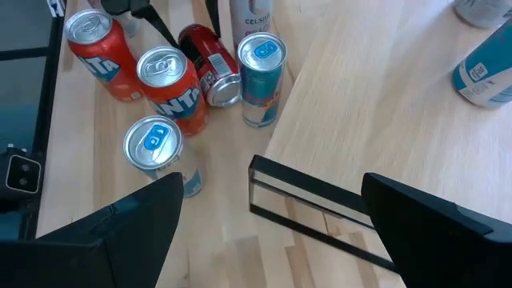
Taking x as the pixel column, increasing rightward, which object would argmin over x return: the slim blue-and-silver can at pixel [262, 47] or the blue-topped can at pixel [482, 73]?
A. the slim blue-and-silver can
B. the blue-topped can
A
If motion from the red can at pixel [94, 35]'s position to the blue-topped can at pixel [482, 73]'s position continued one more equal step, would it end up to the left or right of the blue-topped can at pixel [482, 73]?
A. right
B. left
A
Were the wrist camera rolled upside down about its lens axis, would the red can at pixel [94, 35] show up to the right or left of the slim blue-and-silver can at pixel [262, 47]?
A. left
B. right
B
